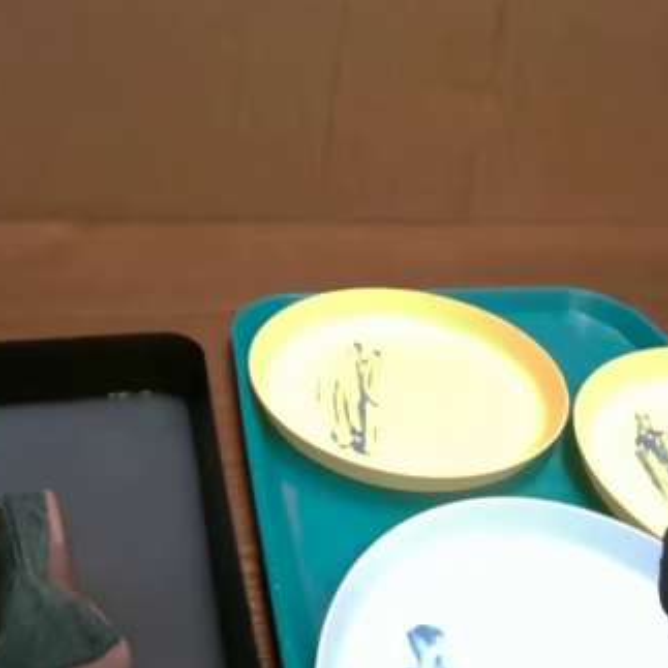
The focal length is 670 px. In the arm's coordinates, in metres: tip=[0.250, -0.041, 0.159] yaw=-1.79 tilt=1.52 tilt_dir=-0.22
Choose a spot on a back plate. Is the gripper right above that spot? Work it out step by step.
Back plate: pixel (398, 385)
Spot straight below the gripper: below the image
Gap right in the image ≈ 0.054 m
Gap up in the image ≈ 0.269 m
Image right, in the arm's axes = (cos(yaw), sin(yaw)) = (cos(-1.79), sin(-1.79)) = (-0.217, -0.976)
Image up, in the arm's axes = (-sin(yaw), cos(yaw)) = (0.976, -0.217)
Move = gap right × image right + gap up × image up = 0.054 × (-0.217, -0.976) + 0.269 × (0.976, -0.217) = (0.251, -0.111) m
Goal = tip + move = (0.250, -0.041) + (0.251, -0.111) = (0.501, -0.152) m
Length of the move = √(0.251² + (-0.111)²) = 0.274 m
Lined up (within 0.02 m)? 0.274 ≥ 0.02, so no
